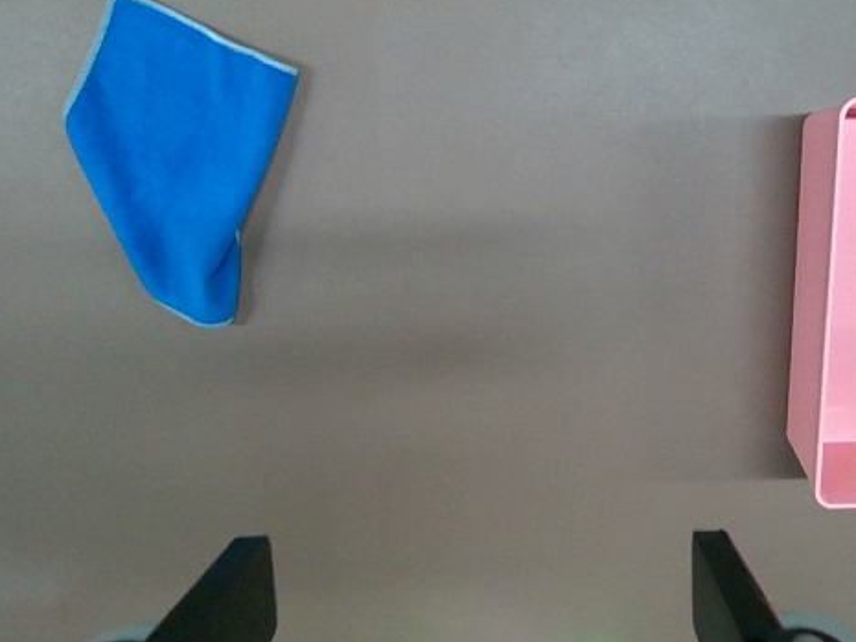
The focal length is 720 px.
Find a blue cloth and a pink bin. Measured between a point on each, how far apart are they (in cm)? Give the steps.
Blue cloth: at (181, 171), depth: about 62.1 cm
Pink bin: at (805, 300), depth: about 59.7 cm
Difference across the image: about 54.8 cm
Depth difference = 62.1 - 59.7 = 2.4 cm
Distance = sqrt(difference across the image^2 + depth difference^2) = sqrt(54.8^2 + 2.4^2) = 54.9 cm
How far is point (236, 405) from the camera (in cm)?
66.9
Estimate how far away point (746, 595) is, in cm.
12.0
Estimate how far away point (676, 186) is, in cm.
61.6
